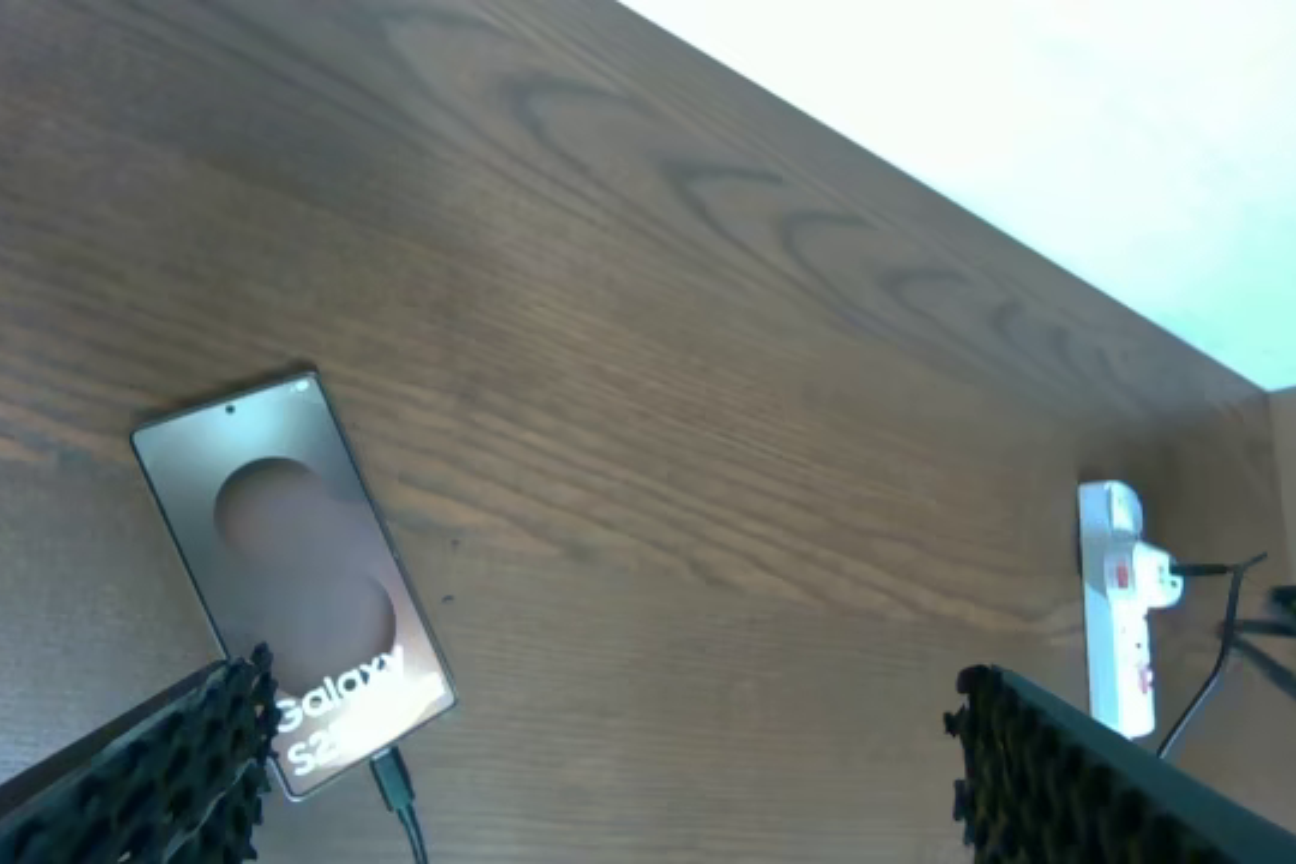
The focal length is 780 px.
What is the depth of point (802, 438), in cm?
51.1
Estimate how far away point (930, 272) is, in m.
0.621
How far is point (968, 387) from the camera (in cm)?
62.1
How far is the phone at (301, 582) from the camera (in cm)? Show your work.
Real span ~ 16.1 cm
Edge pixels: (221, 400), (375, 751)
Span in pixels = sqrt((375 - 221)**2 + (751 - 400)**2) = 383 px
Distance from the camera = focal length * real span / span in pixels = 780 * 16.1 / 383 = 32.8 cm
